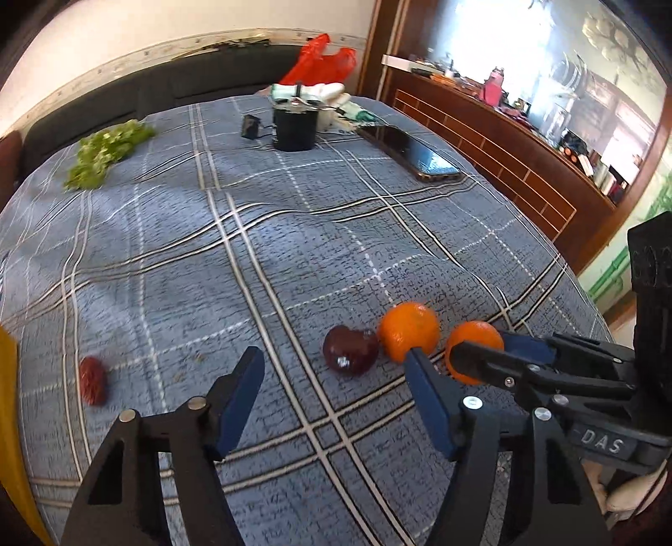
1. Need to know the nearer one: the phone at column 414, row 153 or the red bag at column 319, row 61.
The phone
2. How big is the depth gap between pixel column 538, row 161 and the dark red plum-like fruit at column 351, row 351, in cm?
43 cm
3. What's the z-distance of the wooden ledge at column 504, row 139 from the camera, in cm?
63 cm
4. How far back from the lens is the black pot at column 294, row 126, in cm?
26 cm
